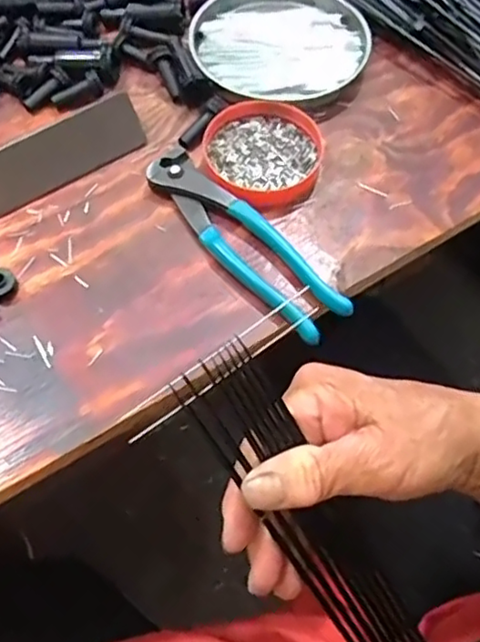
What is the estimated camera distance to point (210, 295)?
1.252 ft

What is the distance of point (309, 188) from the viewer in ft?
1.39

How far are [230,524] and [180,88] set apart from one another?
1.027 feet

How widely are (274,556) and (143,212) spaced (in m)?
0.23

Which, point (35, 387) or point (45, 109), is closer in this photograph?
point (35, 387)

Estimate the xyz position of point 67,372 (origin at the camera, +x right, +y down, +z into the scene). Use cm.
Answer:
(-10.0, 3.0, 36.2)

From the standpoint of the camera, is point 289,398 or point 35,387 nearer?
point 289,398

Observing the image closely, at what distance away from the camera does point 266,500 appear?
26.9 centimetres

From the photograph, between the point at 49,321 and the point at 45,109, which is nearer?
the point at 49,321

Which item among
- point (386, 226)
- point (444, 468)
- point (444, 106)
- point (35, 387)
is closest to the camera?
point (444, 468)

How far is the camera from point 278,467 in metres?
0.27

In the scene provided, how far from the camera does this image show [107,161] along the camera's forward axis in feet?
1.43

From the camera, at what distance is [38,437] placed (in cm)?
34.5

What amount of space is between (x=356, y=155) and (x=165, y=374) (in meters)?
0.21

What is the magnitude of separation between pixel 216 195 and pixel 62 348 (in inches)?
5.42

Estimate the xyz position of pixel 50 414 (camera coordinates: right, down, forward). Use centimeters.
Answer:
(-10.6, 5.2, 35.1)

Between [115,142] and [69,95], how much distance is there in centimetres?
5.5

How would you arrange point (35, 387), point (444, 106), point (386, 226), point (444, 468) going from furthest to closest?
1. point (444, 106)
2. point (386, 226)
3. point (35, 387)
4. point (444, 468)

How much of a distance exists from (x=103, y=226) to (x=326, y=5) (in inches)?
10.55

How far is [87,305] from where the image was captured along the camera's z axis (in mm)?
380

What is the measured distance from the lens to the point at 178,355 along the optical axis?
0.37m

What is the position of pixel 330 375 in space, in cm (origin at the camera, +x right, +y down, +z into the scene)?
(4.1, 2.5, 28.3)

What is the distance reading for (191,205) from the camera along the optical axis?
0.41m
